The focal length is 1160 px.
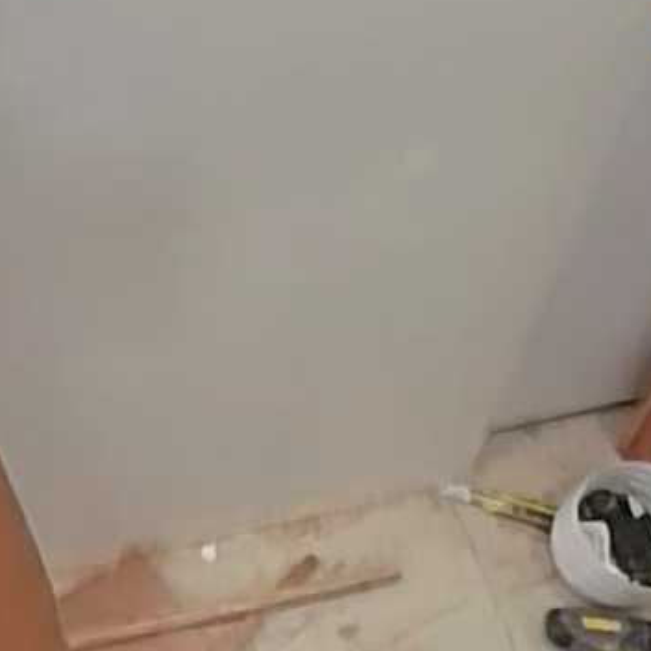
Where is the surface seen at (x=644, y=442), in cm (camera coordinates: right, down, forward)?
(43.6, 16.1, 161.9)

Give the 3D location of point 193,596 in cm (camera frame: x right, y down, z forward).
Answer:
(-17.6, 36.2, 153.5)

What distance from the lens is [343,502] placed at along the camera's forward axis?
1.646 m

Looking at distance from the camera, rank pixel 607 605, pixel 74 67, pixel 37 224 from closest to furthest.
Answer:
pixel 74 67, pixel 37 224, pixel 607 605

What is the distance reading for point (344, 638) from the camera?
1561 mm

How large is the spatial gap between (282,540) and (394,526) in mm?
163

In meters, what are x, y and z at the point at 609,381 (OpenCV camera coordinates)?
(0.406, 0.081, 1.693)

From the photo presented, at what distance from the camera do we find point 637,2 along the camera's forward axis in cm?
90.1

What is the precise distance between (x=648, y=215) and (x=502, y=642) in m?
0.593

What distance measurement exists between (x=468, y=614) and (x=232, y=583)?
1.062 ft

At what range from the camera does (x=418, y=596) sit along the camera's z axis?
1.590 m

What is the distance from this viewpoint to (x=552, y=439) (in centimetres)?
175.4

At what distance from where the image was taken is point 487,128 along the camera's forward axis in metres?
0.971

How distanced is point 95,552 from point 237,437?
476mm

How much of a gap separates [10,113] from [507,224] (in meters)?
0.442

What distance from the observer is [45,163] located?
0.944m

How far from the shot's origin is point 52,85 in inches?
34.77

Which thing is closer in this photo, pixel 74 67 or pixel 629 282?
pixel 74 67

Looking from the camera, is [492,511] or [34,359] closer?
[34,359]

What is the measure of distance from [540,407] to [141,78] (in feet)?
3.368

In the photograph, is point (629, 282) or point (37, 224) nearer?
point (37, 224)

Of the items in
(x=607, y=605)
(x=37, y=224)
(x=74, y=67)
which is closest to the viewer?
(x=74, y=67)

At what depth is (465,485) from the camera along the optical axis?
67.99 inches
